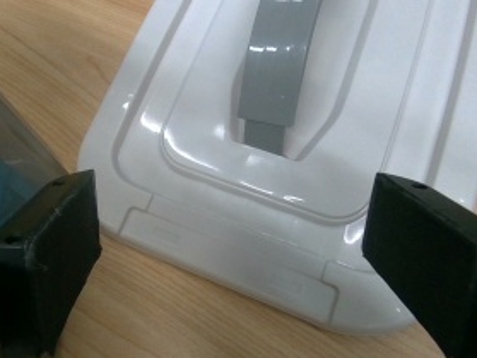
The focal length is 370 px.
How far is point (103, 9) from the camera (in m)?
0.22
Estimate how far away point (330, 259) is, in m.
0.15
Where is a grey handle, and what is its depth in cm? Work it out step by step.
Location: (281, 57)
Opposite edges: (247, 49), (305, 64)
Size in the image = √((305 - 247)² + (64 - 49)²) = 60 px
Actual size ≈ 2.4 cm
Depth = focal length × actual size / size in the image = 370 × 2.4 / 60 = 14.8 cm
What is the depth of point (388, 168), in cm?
15.9
